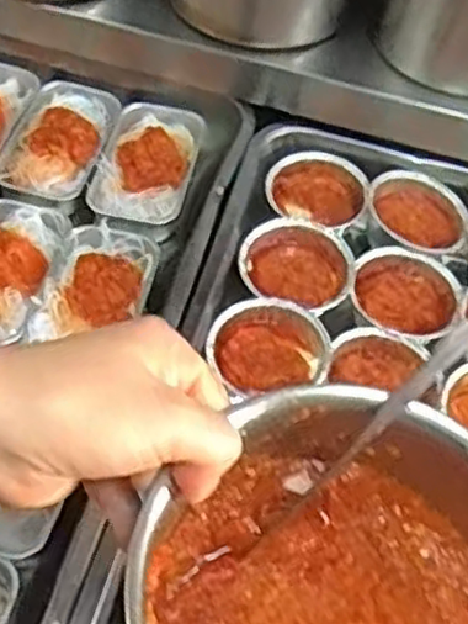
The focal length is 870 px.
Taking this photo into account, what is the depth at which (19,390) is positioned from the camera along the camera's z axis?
11.07 inches

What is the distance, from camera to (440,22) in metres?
0.63

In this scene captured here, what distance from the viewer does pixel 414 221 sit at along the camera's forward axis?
65.6 cm

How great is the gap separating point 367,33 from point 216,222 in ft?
0.63

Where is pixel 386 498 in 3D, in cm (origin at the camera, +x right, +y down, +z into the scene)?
(6.6, 8.1, 38.7)

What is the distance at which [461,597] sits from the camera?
0.37 m

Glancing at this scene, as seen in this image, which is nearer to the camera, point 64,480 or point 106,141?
point 64,480

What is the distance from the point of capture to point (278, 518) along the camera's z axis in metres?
0.37

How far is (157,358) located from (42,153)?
373 mm

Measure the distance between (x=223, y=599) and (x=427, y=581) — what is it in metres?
0.09

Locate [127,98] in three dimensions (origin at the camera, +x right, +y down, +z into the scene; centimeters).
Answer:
(-9.0, -17.9, 71.2)

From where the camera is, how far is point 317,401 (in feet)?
1.15

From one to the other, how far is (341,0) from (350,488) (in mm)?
400

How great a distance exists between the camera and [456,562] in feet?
1.22

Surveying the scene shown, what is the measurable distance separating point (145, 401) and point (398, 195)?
40.8 cm

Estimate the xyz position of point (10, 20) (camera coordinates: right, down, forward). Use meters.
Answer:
(-0.184, -0.240, 0.690)

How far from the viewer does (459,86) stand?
65.0 cm

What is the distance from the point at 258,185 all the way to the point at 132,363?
1.166 ft

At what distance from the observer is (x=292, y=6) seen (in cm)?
63.9
